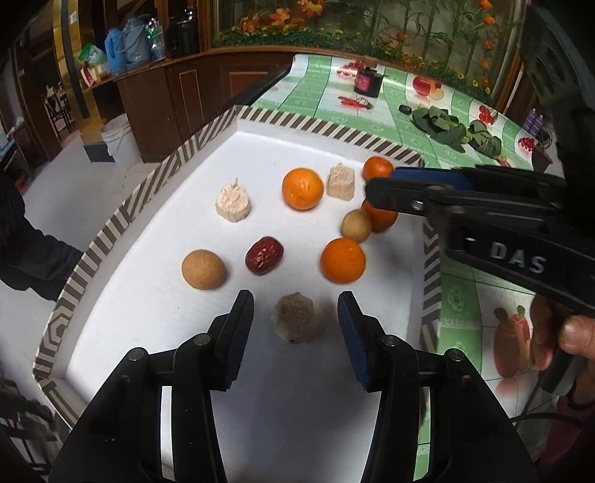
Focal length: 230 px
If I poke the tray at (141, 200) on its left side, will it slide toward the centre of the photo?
yes
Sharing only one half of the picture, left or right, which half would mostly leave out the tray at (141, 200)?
right
